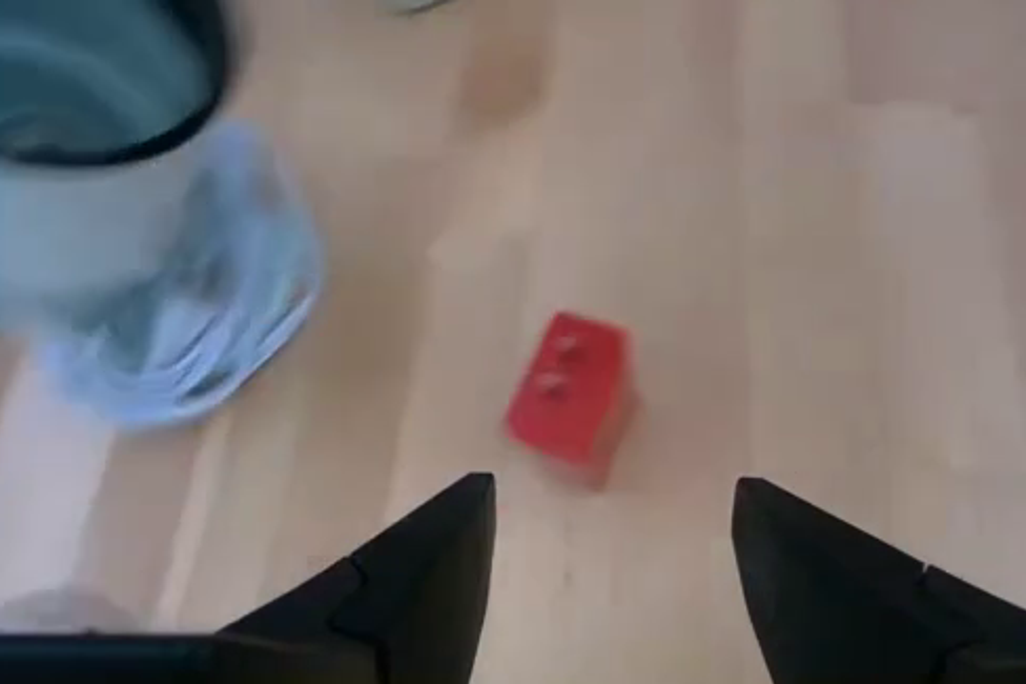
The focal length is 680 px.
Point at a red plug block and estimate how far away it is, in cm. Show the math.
Pixel: (572, 407)
Opposite edges: (550, 460), (604, 325)
Size in pixels = sqrt((604 - 550)^2 + (460 - 325)^2) = 145 px
Actual size ≈ 4.7 cm
Distance = focal length * actual size / size in pixels = 680 * 4.7 / 145 = 22.0 cm
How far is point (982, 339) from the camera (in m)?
0.251
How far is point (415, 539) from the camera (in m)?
0.080
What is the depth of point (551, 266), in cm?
29.9
